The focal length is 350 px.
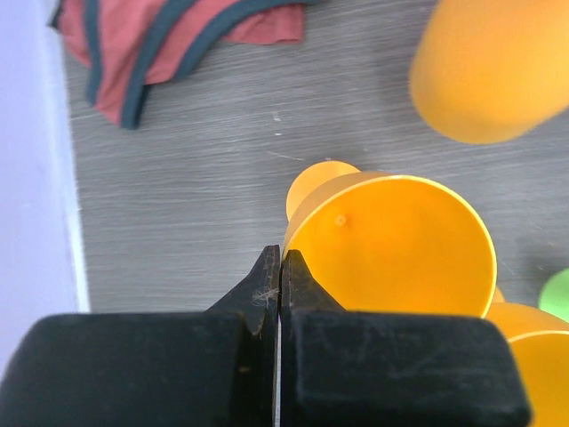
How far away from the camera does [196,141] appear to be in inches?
14.31

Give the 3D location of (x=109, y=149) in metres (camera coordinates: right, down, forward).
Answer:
(-0.196, -0.074, 0.387)

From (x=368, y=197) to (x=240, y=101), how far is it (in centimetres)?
22.2

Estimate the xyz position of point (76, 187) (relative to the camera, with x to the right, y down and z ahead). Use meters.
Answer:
(-0.241, -0.032, 0.401)

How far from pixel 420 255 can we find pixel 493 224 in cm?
19.0

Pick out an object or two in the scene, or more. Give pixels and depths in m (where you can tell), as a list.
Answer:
- red cloth (160, 44): 0.323 m
- orange wine glass (391, 258)

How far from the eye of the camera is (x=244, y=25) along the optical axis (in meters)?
0.328

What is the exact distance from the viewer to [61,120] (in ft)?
1.331

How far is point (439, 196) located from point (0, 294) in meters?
0.436

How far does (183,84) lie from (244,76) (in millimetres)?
67

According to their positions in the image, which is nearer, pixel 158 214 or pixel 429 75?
pixel 429 75

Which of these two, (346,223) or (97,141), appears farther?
(97,141)

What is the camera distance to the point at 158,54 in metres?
0.329

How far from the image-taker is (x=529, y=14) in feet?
0.393

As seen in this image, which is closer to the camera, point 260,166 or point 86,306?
point 260,166

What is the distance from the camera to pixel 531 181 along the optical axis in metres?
0.297

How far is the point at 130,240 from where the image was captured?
0.389 meters

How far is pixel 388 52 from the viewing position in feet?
1.038
